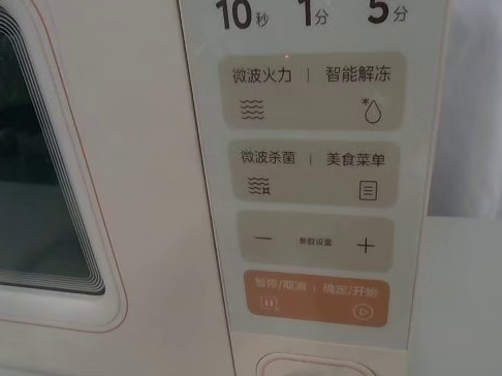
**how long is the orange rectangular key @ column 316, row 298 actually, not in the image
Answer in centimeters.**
5.9

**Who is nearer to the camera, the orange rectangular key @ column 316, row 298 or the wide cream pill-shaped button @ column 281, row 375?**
orange rectangular key

